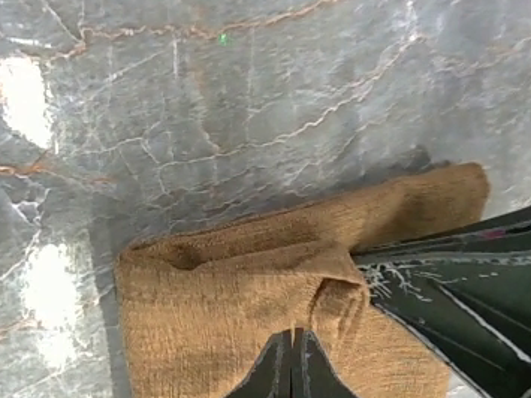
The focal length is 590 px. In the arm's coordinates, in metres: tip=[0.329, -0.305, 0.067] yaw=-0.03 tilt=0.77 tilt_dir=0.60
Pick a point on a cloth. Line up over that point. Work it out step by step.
Cloth: at (205, 297)
Spot straight below the gripper: (218, 294)
Error right in the image ≈ -0.003 m
Error up in the image ≈ 0.000 m
Image right, in the arm's axes = (cos(yaw), sin(yaw)) = (cos(-0.03), sin(-0.03)) = (1.000, -0.030)
Image up, in the arm's axes = (-sin(yaw), cos(yaw)) = (0.030, 1.000)
Move = error right × image right + error up × image up = -0.003 × (1.000, -0.030) + 0.000 × (0.030, 1.000) = (-0.003, 0.000) m
Goal = tip + move = (0.329, -0.305) + (-0.003, 0.000) = (0.326, -0.305) m
Length of the move = √((-0.003)² + 0.000²) = 0.003 m
Already lined up (within 0.02 m)? 0.003 < 0.02, so yes
